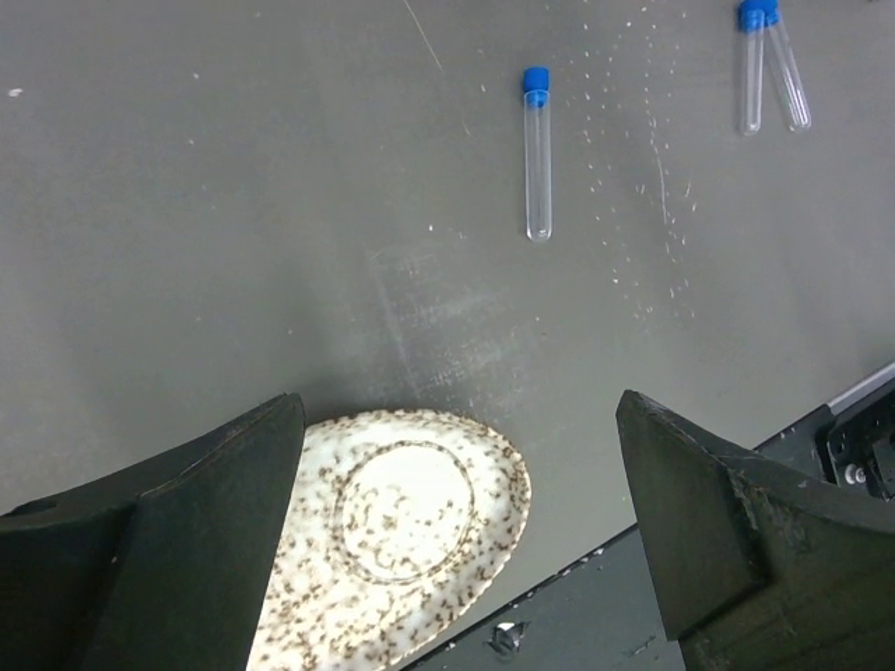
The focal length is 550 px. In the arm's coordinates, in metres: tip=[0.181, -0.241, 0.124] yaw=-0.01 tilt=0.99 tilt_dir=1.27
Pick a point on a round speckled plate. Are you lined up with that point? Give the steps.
Round speckled plate: at (409, 513)
Going straight down, the gripper lands at: (363, 391)
Gap right in the picture ≈ 0.022 m
Gap up in the picture ≈ -0.057 m
Picture right, in the arm's axes = (cos(yaw), sin(yaw)) = (cos(-0.01), sin(-0.01)) = (1.000, -0.010)
Picture up, in the arm's axes = (-sin(yaw), cos(yaw)) = (0.010, 1.000)
Move = gap right × picture right + gap up × picture up = 0.022 × (1.000, -0.010) + (-0.057) × (0.010, 1.000) = (0.021, -0.057) m
Target = tip + move = (0.181, -0.241) + (0.021, -0.057) = (0.202, -0.298) m
Distance to move = √(0.021² + (-0.057)²) = 0.061 m
Lined up (within 0.02 m)? 0.061 ≥ 0.02, so no
